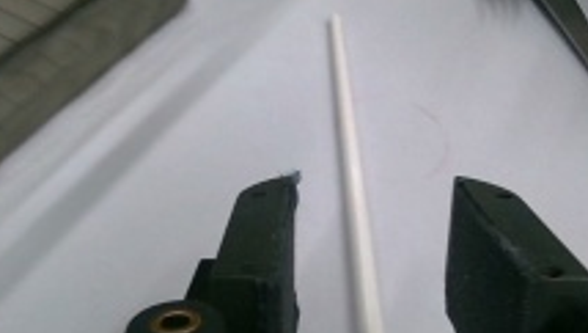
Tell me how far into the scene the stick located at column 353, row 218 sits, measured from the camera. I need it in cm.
17.8 cm.
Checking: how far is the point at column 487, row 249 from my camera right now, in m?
0.082 m.
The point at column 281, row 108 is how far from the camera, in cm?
20.4 cm.
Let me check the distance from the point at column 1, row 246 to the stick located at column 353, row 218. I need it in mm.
98 mm.
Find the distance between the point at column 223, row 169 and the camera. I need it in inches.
7.3 in.
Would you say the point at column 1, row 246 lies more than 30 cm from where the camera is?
No.
